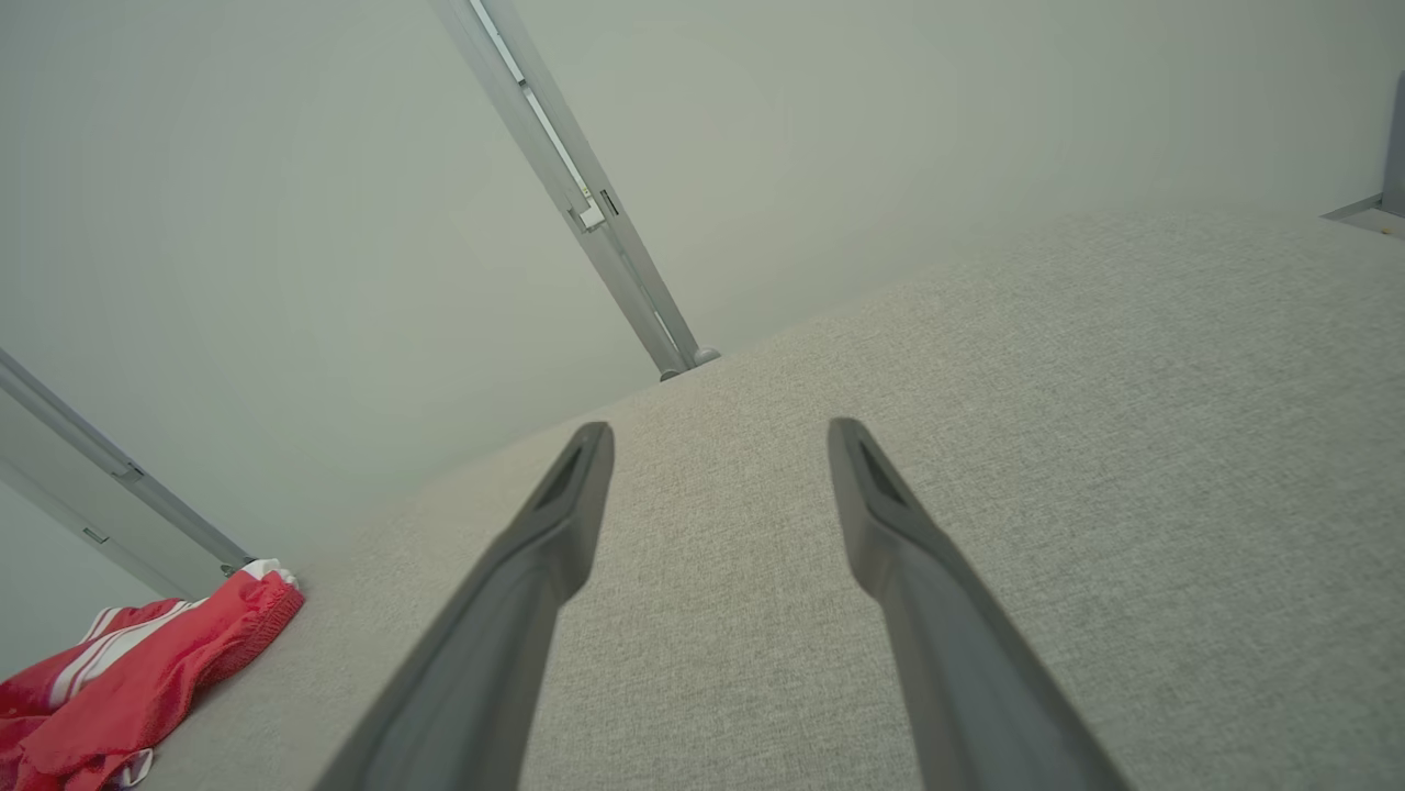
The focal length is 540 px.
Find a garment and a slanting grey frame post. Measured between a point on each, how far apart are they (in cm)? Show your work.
Garment: pixel (144, 679), depth ~ 41.1 cm
Slanting grey frame post: pixel (514, 75), depth ~ 62.7 cm
Offset in the image plane ~ 65.3 cm
Depth offset = 62.7 - 41.1 = 21.6 cm
Distance = sqrt(offset in the image plane**2 + depth offset**2) = sqrt(65.3**2 + 21.6**2) = 68.8 cm
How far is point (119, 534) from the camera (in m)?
0.926
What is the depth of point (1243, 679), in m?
0.153
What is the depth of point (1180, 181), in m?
0.666
